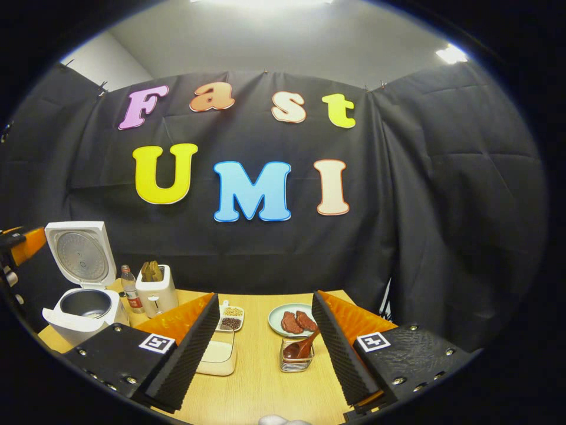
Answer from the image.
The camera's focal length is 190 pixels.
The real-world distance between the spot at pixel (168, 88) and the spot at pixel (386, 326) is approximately 1.256 m.
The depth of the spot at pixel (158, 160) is 0.717 m.
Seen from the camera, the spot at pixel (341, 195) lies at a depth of 0.897 m.
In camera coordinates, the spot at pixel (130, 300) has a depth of 0.433 m.
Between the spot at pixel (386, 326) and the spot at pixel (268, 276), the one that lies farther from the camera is the spot at pixel (268, 276).
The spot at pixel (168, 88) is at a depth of 0.694 m.
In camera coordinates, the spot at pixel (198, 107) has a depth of 0.747 m.
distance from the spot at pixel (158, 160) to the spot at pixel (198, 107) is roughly 0.365 m
